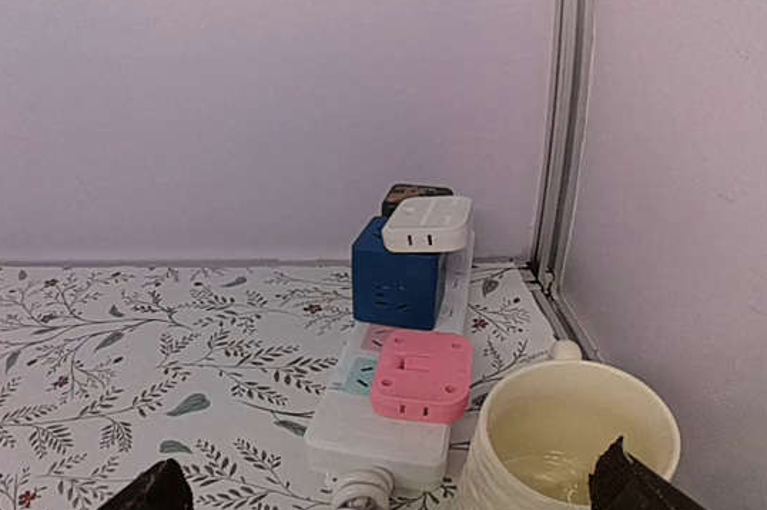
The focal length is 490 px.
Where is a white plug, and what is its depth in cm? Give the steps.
Pixel: (428, 224)
Endpoints: (385, 224), (469, 224)
Apparent size = 469 - 385 = 84 px
Actual size ≈ 5.5 cm
Depth = focal length * actual size / apparent size = 490 * 5.5 / 84 = 32.1 cm
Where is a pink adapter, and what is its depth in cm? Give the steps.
Pixel: (422, 376)
Endpoints: (375, 372), (470, 381)
Apparent size = sqrt((470 - 375)^2 + (381 - 372)^2) = 95 px
Actual size ≈ 5.5 cm
Depth = focal length * actual size / apparent size = 490 * 5.5 / 95 = 28.4 cm
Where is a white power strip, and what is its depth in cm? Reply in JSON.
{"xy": [379, 433], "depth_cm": 25.1}
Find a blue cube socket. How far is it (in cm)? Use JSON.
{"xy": [398, 282], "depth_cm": 32.4}
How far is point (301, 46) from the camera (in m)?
0.422
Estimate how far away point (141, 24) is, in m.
0.399
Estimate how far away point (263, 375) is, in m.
0.335
